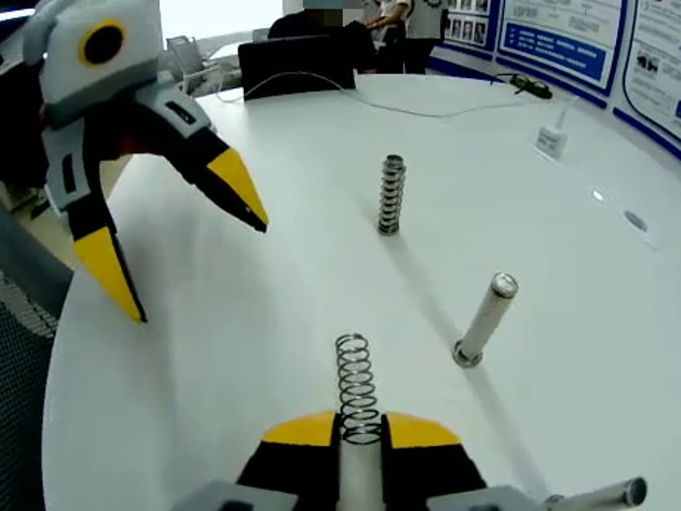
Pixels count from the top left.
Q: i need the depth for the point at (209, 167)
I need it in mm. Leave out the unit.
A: 147
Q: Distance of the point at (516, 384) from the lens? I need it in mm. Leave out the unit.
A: 135
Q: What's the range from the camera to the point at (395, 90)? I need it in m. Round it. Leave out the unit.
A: 0.57
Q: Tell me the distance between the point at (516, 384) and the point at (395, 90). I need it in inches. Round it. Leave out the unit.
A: 23
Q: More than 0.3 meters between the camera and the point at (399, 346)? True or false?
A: false
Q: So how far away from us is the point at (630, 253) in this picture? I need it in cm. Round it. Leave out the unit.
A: 21
